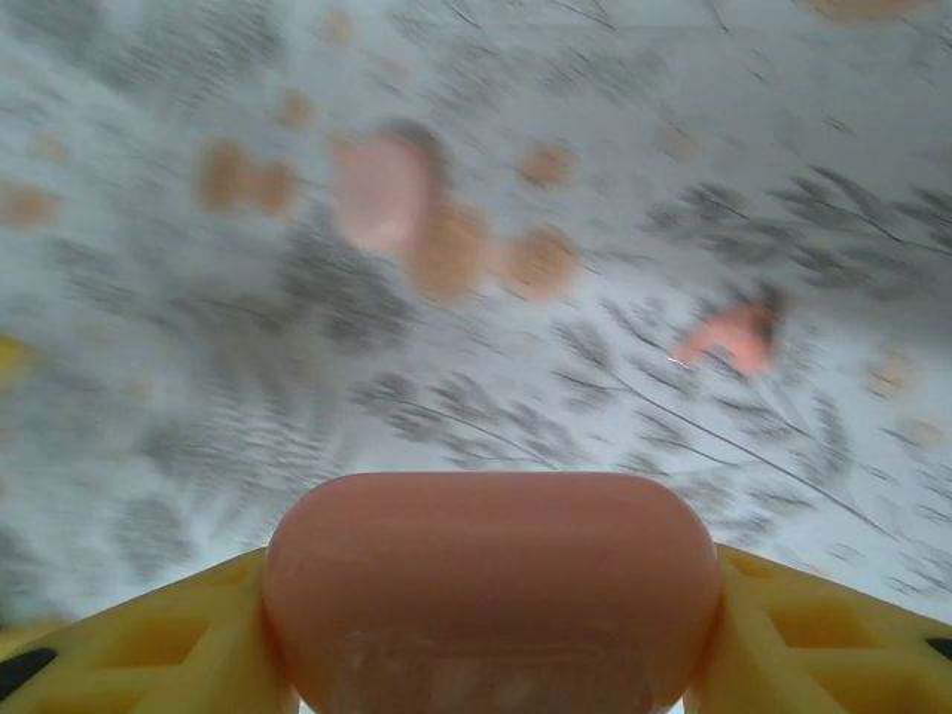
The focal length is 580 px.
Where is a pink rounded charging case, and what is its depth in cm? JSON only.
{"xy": [427, 594], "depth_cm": 6.5}
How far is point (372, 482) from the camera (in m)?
0.074
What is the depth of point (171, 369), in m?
0.318
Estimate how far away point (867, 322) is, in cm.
17.4
